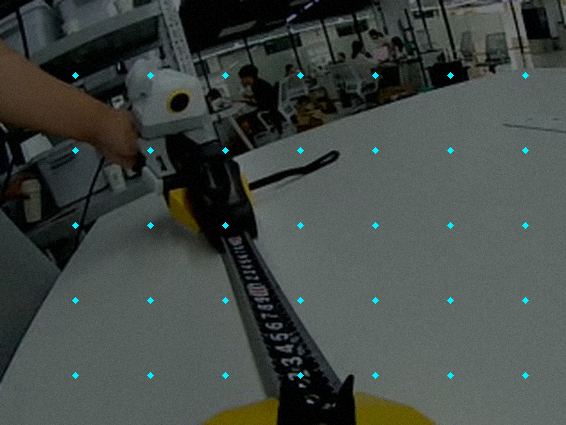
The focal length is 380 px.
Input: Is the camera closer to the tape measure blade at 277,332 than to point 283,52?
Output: yes
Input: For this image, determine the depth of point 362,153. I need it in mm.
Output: 471 millimetres
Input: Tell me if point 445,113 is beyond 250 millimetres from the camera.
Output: yes
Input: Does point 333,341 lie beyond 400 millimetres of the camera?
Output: no
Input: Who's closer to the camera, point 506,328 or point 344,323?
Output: point 506,328
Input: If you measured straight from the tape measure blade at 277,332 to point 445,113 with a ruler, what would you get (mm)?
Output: 525 millimetres
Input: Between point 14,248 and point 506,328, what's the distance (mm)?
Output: 497 millimetres
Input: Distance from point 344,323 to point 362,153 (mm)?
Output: 327 millimetres
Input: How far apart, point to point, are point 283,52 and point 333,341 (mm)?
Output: 5777 millimetres
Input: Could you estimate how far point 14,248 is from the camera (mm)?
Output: 385 millimetres
